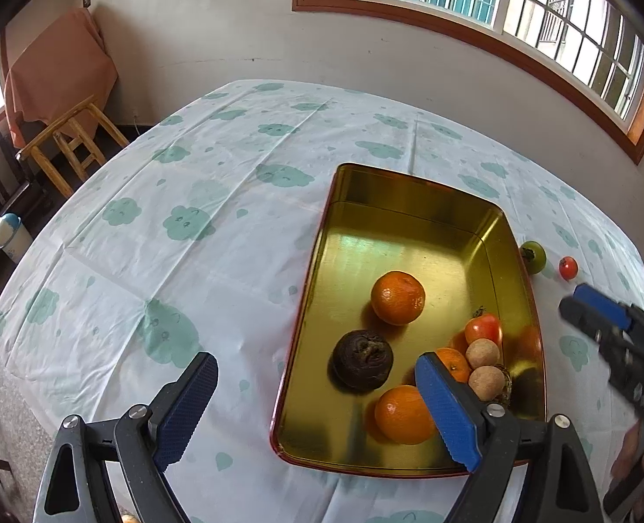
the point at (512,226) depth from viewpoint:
29.2 cm.
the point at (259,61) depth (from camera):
93.3 cm.
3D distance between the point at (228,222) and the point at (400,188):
16.7 cm.
